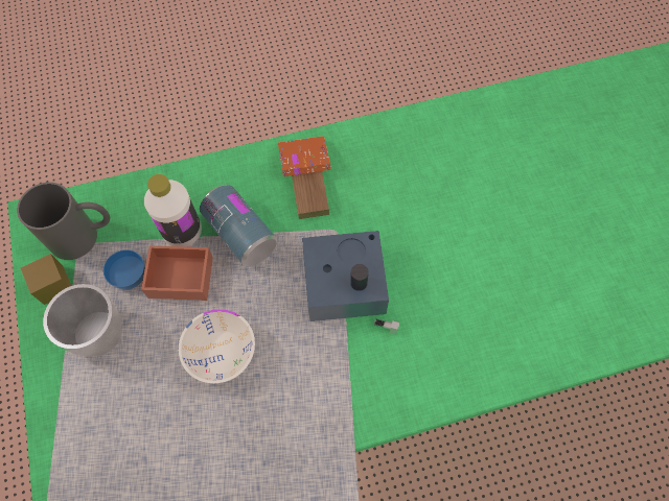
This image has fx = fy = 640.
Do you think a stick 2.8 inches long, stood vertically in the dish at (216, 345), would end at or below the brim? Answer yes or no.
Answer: No
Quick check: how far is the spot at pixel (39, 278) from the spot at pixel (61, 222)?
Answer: 3.8 inches
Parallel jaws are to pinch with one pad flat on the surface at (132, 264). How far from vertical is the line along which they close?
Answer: 0 degrees
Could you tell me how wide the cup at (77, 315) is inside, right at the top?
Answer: 3.3 inches
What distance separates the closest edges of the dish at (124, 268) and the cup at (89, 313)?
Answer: 1.1 inches
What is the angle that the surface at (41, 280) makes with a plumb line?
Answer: 90 degrees
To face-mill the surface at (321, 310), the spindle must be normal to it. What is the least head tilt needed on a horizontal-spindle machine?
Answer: 2 degrees
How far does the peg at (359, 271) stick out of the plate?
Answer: 1.6 inches
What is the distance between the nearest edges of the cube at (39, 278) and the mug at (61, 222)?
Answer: 0.4 inches
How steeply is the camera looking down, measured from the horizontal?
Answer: 65 degrees
